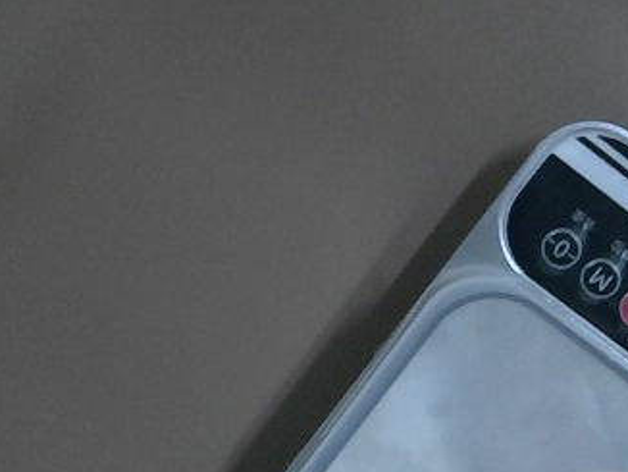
**Find out if the spot at <407, 276> is farther than 500mm from the camera**
No.

**What is the direct line distance between the spot at <407, 276> and the spot at <126, 2> (millimeters)? No need to be exact. Answer in a sentence.**
The real-world distance between the spot at <407, 276> and the spot at <126, 2> is approximately 119mm.

**How far is the spot at <455, 85> from me, looking through this camera (millimeters)? No need to be exact. Answer in a sentence.**
The photo places the spot at <455, 85> at a depth of 275mm.

**Find the distance between the spot at <126, 2> and the camera. Report lengths in millimeters. No need to be exact. Answer in a sentence.**
From where the picture was taken, the spot at <126, 2> is about 283mm away.

**At what distance from the camera does the spot at <99, 438> appear (millimeters)? No need to be exact. Answer in a sentence.**
The camera sees the spot at <99, 438> at a depth of 291mm.

**Between the spot at <455, 85> and the spot at <272, 428>, how far is it (millimeters)? No need to be exact. Answer in a sentence.**
Taking depth into account, the spot at <272, 428> and the spot at <455, 85> are 122mm apart.

**Under 160mm from the camera, the spot at <241, 313>?**
No.

